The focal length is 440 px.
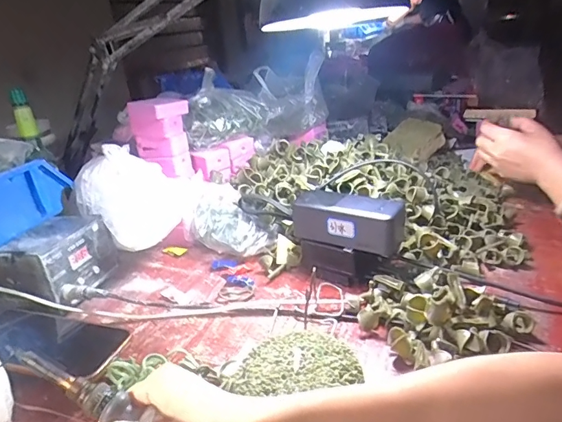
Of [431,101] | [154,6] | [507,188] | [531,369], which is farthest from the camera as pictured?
[431,101]

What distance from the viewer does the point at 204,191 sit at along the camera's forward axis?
0.659m

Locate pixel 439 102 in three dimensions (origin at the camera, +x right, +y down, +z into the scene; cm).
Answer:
(39.3, -26.8, 109.1)

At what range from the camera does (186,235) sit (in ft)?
2.140

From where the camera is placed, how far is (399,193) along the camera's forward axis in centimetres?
60.8

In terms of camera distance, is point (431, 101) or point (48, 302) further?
point (431, 101)

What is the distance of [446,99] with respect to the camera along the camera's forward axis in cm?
108.3

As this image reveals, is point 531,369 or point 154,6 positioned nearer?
point 531,369

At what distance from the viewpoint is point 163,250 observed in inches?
26.01

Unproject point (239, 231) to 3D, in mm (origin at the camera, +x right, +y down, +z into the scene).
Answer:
(-57, 28, 613)

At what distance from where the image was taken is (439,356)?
15.52 inches

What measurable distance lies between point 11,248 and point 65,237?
0.058 m

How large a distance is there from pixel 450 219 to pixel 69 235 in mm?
494

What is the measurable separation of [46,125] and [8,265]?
0.362m

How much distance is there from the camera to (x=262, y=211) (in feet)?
2.027

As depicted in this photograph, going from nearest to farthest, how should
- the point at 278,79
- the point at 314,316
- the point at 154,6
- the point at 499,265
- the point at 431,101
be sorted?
the point at 314,316 < the point at 499,265 < the point at 154,6 < the point at 278,79 < the point at 431,101

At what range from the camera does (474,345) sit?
1.317 feet

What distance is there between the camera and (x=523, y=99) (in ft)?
4.370

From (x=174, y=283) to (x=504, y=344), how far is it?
390 millimetres

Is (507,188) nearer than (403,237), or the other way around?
(403,237)

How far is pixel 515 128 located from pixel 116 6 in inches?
58.07

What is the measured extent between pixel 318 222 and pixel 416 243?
0.129 m

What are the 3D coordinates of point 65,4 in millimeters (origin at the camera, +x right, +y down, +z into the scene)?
(-669, -643, 1371)
